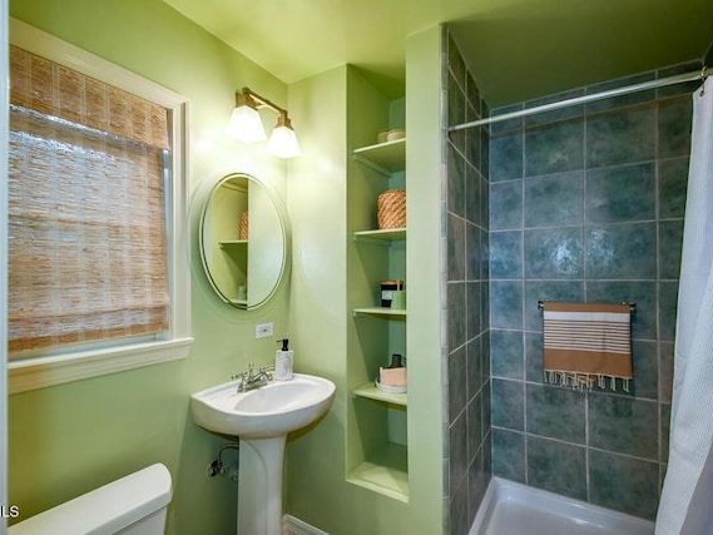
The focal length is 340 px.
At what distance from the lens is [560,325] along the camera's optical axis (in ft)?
6.15

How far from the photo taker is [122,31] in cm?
127

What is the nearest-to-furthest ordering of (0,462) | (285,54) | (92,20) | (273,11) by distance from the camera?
1. (0,462)
2. (92,20)
3. (273,11)
4. (285,54)

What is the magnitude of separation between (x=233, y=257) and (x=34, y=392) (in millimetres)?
803

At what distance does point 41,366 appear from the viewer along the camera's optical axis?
1.05 meters

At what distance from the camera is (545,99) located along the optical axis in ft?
6.64

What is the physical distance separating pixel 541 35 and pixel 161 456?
237 centimetres

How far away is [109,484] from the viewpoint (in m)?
1.14

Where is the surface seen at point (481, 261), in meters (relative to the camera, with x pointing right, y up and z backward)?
(0.74, 0.04, -1.99)

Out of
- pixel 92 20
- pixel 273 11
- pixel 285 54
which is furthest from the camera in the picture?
pixel 285 54

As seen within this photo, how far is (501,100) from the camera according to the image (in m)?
2.08

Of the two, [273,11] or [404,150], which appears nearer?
[273,11]

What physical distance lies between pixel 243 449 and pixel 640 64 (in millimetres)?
2648

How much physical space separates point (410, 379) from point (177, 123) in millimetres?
1455

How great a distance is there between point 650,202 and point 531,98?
0.89 meters

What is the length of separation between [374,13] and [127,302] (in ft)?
4.84

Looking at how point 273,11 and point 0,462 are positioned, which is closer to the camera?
point 0,462

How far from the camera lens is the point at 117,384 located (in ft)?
4.03

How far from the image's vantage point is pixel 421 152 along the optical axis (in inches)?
57.7

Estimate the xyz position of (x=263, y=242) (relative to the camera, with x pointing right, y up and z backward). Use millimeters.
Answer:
(-467, 127, -1744)

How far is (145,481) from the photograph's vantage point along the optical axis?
1139 mm

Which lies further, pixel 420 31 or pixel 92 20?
pixel 420 31

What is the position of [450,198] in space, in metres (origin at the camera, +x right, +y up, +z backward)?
(0.41, 0.30, -1.46)
